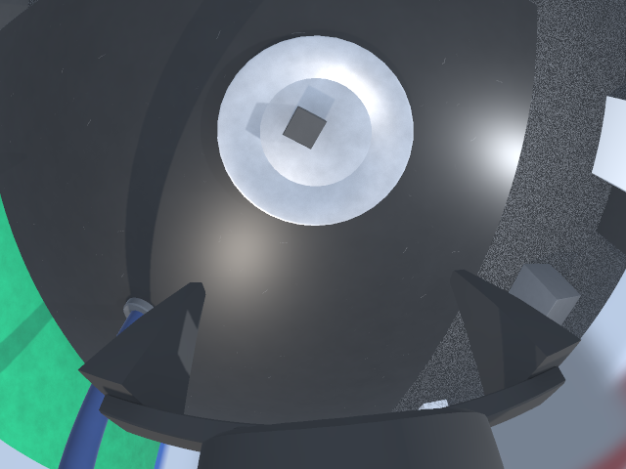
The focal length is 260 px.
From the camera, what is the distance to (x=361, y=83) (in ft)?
0.951

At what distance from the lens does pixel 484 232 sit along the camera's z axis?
1.350 ft

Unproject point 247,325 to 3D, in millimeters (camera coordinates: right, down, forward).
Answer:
(-132, 186, 501)

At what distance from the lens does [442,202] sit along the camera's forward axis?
15.05 inches

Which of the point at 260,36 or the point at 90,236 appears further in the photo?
the point at 90,236

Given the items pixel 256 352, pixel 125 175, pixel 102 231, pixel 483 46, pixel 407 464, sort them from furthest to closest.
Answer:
pixel 256 352
pixel 102 231
pixel 125 175
pixel 483 46
pixel 407 464

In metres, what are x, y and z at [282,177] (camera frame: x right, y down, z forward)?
(-0.042, -0.078, 0.353)

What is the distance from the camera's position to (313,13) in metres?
0.249

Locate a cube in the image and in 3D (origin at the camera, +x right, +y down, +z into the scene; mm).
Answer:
[304,127], at (-10, -123, 286)

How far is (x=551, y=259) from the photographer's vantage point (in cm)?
149.1

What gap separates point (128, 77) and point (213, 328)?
1.619ft

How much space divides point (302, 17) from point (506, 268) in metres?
1.918

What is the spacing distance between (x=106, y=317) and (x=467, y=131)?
85.8 centimetres

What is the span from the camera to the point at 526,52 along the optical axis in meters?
0.251

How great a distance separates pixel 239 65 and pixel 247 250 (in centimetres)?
27.7

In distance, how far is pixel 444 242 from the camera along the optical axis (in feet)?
1.374

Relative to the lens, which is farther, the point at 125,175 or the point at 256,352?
the point at 256,352

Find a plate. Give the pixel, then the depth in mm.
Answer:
(344, 147), 335 mm

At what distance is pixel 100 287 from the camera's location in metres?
0.453
